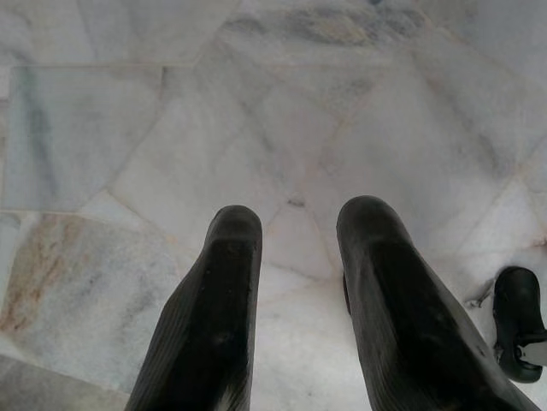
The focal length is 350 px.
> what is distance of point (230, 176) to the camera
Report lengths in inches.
27.1 inches from the camera.
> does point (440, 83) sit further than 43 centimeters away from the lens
yes
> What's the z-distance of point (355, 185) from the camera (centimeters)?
About 66.1 centimeters.
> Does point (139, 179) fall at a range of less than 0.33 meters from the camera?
no
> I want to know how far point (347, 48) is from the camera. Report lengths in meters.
Looks like 0.684 meters.
